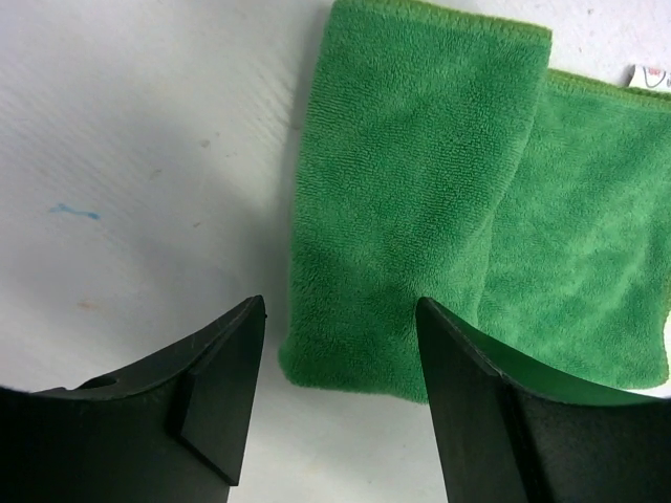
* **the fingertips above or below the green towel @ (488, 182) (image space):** below
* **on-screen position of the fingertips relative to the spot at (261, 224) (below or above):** below
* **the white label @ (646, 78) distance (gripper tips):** 20 centimeters
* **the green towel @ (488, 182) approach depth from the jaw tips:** 3 centimeters
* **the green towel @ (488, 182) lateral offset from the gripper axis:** 5 centimeters to the right
